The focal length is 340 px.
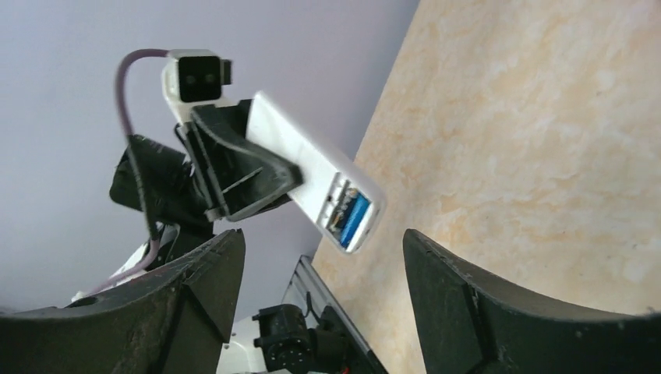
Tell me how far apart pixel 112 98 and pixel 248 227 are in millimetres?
367

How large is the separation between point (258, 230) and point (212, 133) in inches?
21.14

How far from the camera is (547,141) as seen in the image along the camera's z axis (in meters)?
0.361

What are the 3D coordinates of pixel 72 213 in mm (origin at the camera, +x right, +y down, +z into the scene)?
(-494, 46, 638)

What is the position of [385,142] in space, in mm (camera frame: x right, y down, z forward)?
(107, -91, 661)

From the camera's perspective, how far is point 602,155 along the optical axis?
308 millimetres

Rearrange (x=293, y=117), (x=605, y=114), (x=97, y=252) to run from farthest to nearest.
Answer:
(x=97, y=252), (x=605, y=114), (x=293, y=117)

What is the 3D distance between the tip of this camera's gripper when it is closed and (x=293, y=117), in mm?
108

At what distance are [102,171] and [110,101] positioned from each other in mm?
132

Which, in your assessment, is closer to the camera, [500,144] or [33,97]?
[500,144]

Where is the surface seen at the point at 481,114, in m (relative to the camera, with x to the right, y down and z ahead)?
(0.207, -0.102, 0.460)

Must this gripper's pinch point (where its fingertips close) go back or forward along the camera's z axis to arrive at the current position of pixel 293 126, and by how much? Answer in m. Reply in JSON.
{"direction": "forward", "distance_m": 0.074}

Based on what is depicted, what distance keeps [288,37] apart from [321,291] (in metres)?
0.530

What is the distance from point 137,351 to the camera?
6.6cm

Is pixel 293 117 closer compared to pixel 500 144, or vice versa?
pixel 293 117

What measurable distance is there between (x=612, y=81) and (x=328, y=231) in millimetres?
320

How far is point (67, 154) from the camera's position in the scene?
61.5cm

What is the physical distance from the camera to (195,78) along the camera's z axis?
11.67 inches

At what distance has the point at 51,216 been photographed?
0.628 metres

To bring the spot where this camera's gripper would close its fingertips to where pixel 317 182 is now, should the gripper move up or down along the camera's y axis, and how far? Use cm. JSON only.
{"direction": "up", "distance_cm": 2.5}

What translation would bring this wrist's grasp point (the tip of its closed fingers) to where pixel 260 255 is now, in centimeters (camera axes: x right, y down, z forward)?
(-16.1, 13.7, 64.5)

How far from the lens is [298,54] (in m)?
0.721

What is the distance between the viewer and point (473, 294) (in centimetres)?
8.0

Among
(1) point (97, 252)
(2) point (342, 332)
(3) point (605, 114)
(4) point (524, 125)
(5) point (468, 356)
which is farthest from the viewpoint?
(1) point (97, 252)

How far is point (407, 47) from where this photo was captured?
2.331 ft

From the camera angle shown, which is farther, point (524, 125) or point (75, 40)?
point (75, 40)

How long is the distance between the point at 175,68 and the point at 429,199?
1.203 feet
